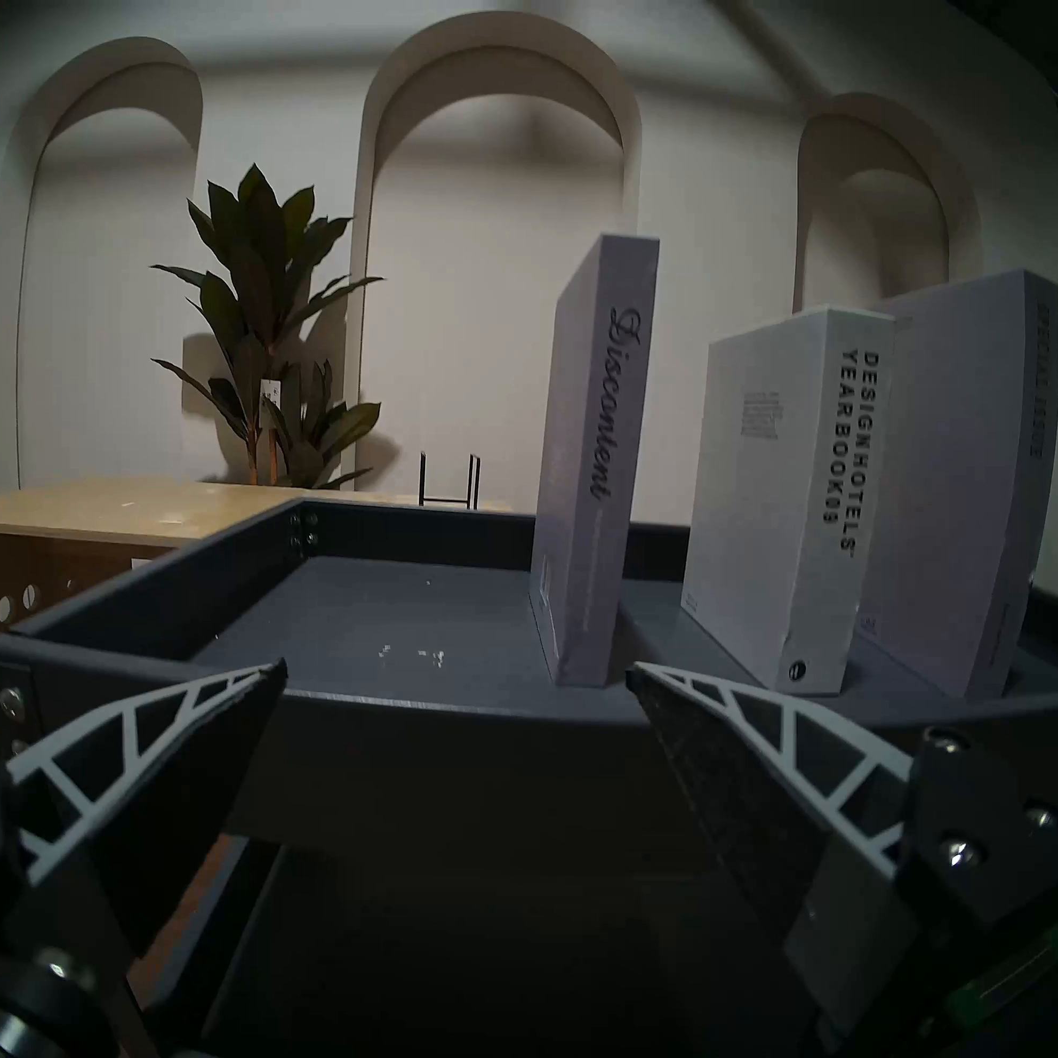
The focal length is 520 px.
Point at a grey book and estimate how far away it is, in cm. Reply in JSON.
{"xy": [600, 347], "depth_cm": 25.3}
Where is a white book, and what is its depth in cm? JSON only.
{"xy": [795, 409], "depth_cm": 27.9}
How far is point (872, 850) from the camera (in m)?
0.054
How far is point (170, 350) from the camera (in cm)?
160.6
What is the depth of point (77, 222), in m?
1.521
